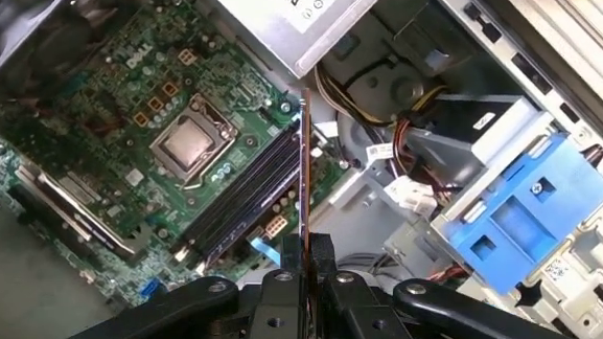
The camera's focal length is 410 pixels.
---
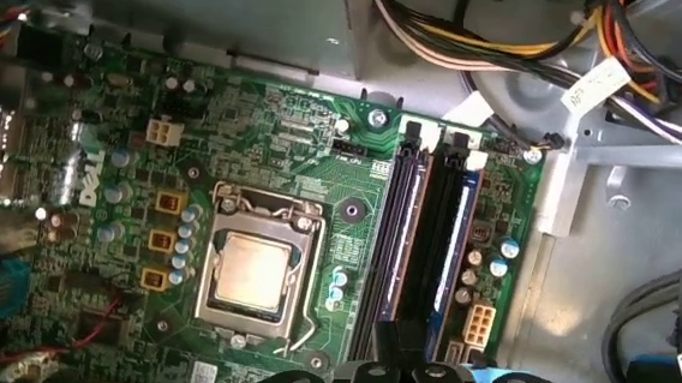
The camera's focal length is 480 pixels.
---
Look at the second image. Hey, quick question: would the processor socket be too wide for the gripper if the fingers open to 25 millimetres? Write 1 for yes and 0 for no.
1
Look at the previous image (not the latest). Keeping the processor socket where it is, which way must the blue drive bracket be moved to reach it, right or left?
left
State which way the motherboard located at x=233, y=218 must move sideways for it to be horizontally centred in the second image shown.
right
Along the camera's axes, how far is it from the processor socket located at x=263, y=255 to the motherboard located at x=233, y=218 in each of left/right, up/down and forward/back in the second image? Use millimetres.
left: 14, then up: 16, then forward: 0
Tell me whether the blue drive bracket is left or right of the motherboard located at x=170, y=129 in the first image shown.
right
